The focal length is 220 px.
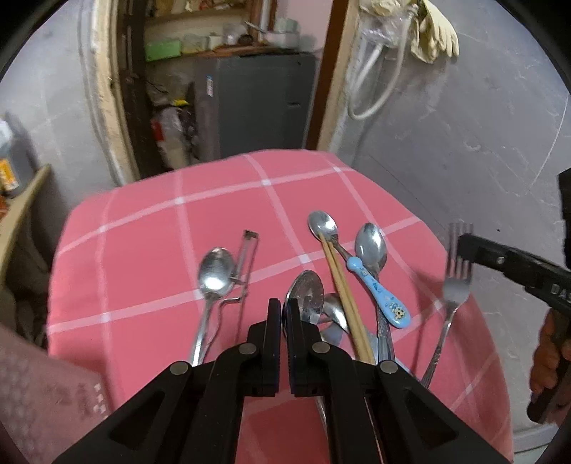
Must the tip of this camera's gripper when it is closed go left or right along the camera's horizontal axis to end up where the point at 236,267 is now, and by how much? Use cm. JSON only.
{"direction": "left", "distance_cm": 4.1}

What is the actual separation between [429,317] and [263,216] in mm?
200

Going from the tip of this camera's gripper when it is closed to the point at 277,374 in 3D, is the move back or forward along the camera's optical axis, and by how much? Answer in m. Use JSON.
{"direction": "back", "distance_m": 0.059}

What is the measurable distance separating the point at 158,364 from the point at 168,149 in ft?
4.877

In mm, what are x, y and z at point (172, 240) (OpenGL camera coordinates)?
(-109, 9, -199)

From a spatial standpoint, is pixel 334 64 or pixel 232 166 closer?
pixel 232 166

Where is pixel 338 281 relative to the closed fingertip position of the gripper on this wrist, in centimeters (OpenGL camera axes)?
(5.1, 0.5, -6.4)

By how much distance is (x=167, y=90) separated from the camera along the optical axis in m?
1.220

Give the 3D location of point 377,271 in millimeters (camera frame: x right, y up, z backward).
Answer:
(96, -23, -207)

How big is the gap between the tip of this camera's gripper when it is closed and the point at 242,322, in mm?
60

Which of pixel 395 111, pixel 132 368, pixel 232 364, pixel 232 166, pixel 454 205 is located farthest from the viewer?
pixel 395 111

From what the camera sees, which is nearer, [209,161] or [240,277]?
[240,277]

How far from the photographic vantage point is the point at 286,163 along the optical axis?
0.283 meters

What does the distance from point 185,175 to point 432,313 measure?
33.2 centimetres

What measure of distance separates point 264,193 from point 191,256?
4.21 inches

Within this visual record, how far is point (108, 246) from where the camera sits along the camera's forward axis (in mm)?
183

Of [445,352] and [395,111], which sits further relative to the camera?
[395,111]

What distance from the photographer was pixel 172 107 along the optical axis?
116.5 centimetres

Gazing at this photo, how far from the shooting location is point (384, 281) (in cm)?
20.2

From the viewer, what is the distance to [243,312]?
0.178 m

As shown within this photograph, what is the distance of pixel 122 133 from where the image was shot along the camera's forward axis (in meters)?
0.415

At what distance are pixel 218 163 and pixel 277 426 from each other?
307 mm

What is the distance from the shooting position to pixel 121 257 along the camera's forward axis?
18.2 cm

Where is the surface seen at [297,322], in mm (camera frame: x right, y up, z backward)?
(7, -33, -96)

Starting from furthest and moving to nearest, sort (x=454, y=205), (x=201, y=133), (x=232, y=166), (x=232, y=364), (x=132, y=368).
(x=201, y=133) > (x=454, y=205) > (x=232, y=166) > (x=132, y=368) > (x=232, y=364)

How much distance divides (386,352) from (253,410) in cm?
11.7

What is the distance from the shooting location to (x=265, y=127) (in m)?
0.966
